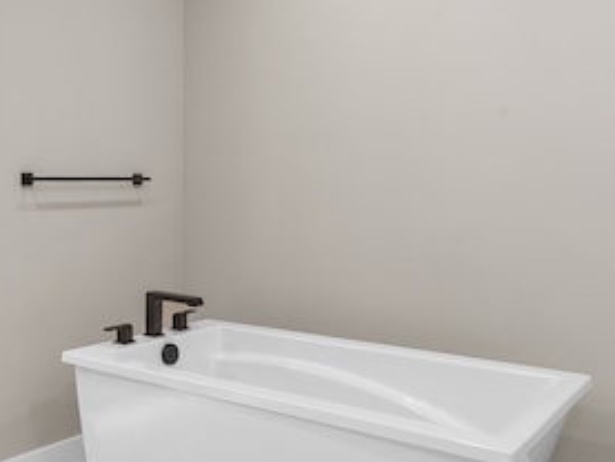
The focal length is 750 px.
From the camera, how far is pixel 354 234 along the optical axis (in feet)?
10.2

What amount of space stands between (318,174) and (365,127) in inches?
10.9

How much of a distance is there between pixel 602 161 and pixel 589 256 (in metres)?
0.31

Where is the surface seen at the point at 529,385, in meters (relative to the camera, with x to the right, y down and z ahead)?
(0.67, 0.48, 2.40)

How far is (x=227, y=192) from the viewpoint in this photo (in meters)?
3.47

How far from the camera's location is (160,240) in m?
3.50

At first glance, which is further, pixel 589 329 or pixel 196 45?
pixel 196 45

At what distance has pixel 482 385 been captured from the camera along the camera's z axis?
2.50 m

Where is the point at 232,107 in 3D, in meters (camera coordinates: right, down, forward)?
(-0.35, -0.56, 3.45)

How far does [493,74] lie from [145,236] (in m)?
1.62

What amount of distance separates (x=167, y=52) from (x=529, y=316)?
199 cm

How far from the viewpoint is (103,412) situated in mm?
2439

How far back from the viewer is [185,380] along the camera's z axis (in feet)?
7.22

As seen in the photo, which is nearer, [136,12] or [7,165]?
[7,165]

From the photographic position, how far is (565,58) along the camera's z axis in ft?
8.75

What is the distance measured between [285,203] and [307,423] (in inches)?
57.1

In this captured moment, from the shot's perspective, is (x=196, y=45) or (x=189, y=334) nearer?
(x=189, y=334)

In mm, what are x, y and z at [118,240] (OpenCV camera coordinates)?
(-841, 45, 3261)

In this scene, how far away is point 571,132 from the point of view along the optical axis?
2652 millimetres

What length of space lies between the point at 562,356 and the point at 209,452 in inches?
49.7

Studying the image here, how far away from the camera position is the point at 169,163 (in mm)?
3546
